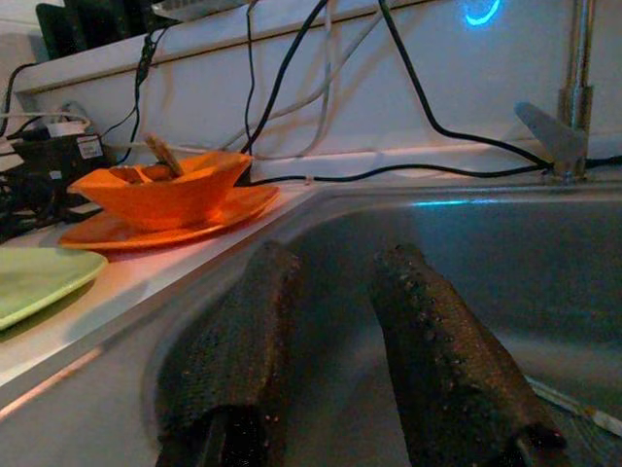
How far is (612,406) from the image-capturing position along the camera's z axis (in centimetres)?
34.8

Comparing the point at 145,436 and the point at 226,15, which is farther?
the point at 226,15

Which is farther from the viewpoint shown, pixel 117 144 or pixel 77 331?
pixel 117 144

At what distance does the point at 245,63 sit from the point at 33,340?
0.43 m

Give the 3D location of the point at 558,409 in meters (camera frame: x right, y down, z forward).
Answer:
(0.228, 0.164, 0.354)

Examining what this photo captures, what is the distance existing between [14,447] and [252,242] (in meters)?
0.22

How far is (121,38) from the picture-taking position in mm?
667

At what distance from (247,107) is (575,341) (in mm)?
481

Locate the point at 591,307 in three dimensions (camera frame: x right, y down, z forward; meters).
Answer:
(0.273, 0.075, 0.374)

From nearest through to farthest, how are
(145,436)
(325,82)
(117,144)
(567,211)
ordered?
1. (145,436)
2. (567,211)
3. (325,82)
4. (117,144)

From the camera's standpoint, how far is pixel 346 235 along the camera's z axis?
0.41 metres

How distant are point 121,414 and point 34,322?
13.7cm

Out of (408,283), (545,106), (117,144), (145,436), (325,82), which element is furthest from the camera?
(117,144)

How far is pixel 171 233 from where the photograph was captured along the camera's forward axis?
38.2 centimetres

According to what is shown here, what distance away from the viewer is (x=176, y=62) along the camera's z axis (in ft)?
1.91

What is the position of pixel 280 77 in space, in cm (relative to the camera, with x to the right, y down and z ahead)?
(-3.4, -17.7, 44.8)

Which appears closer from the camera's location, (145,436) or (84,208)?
(145,436)

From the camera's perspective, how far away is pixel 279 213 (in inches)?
17.07

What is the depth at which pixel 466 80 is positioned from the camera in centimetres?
44.1

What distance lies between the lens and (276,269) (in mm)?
86

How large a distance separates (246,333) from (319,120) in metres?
0.49

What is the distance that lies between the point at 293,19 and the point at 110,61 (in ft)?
1.10

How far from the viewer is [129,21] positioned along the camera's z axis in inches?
25.87
